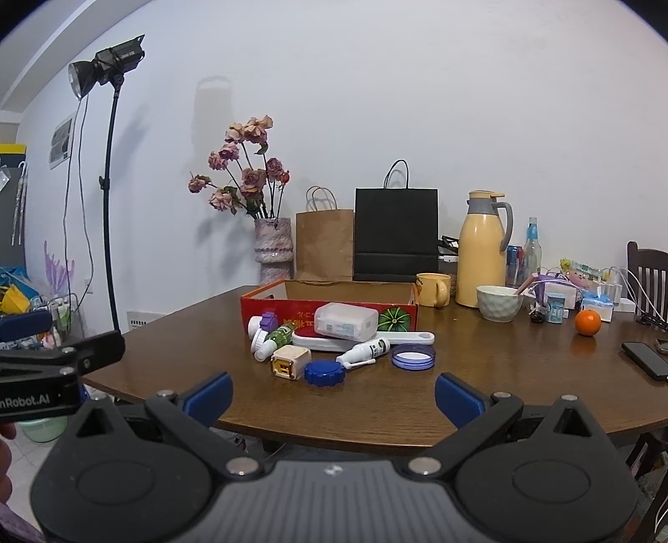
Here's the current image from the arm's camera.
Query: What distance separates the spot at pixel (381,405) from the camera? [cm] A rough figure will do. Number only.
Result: 34
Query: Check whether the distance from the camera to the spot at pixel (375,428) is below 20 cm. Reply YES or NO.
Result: NO
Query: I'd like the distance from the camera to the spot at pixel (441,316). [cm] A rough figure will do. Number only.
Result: 69
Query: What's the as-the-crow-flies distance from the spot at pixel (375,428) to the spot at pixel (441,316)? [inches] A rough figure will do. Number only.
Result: 18
